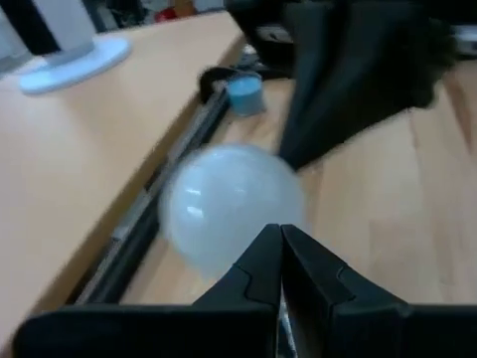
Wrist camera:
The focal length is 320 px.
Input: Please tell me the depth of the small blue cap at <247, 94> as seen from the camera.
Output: I'd say 17.1 inches.
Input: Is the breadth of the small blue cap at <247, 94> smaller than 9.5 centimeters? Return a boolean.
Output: true
